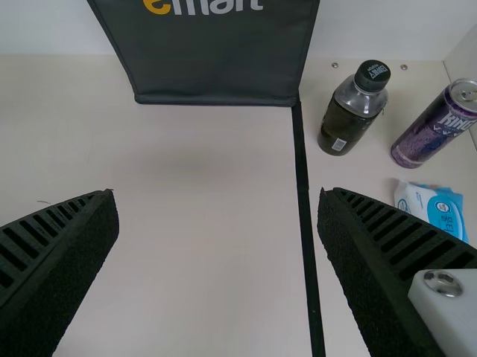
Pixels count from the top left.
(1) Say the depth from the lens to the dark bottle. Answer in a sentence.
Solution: The camera's distance to the dark bottle comes out to 38.7 centimetres.
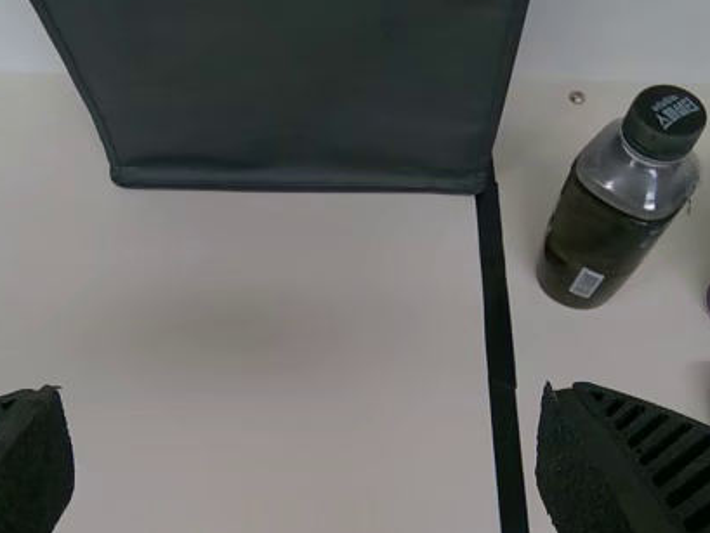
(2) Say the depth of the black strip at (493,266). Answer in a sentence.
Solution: The camera's distance to the black strip at (493,266) comes out to 51.7 centimetres.
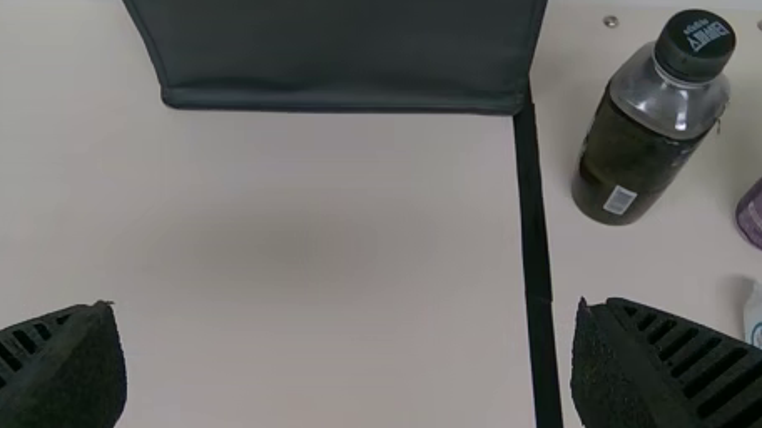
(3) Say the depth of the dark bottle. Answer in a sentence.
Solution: The camera's distance to the dark bottle comes out to 38.8 centimetres.
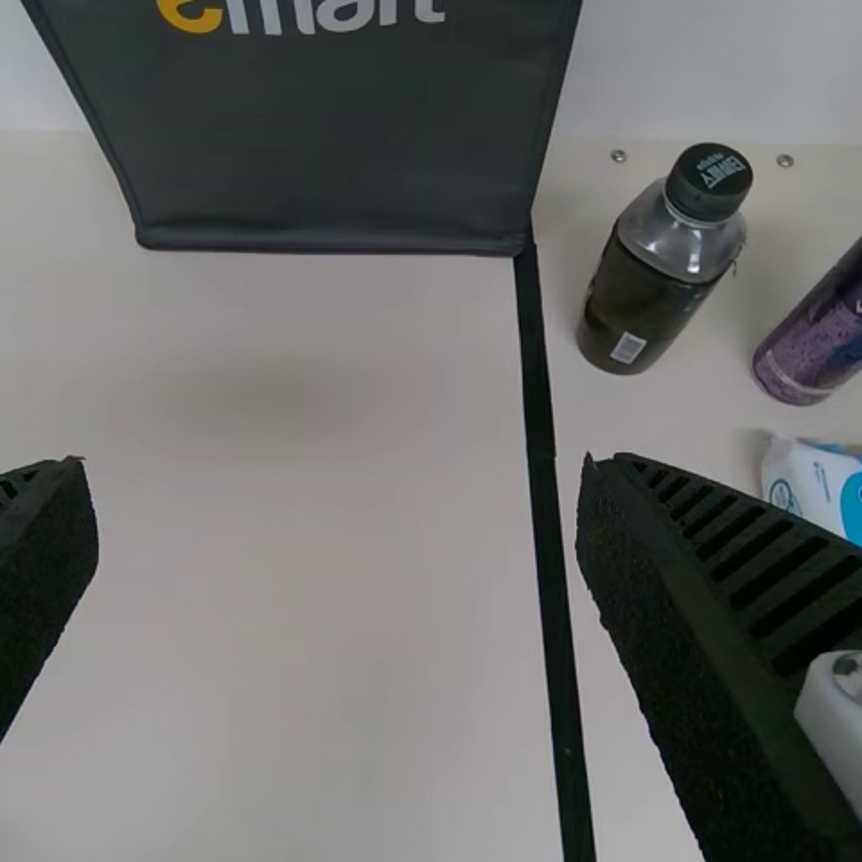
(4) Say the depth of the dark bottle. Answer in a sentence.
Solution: The camera's distance to the dark bottle comes out to 38.9 centimetres.
